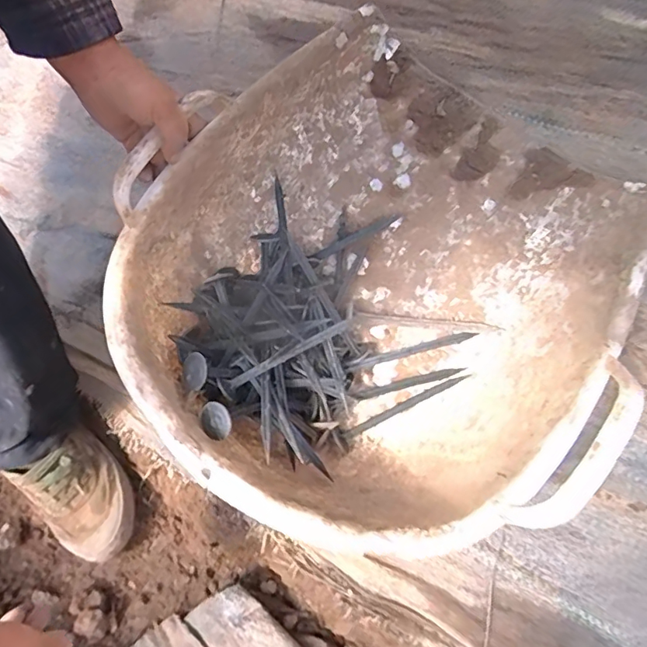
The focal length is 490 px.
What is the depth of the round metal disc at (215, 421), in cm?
40.9
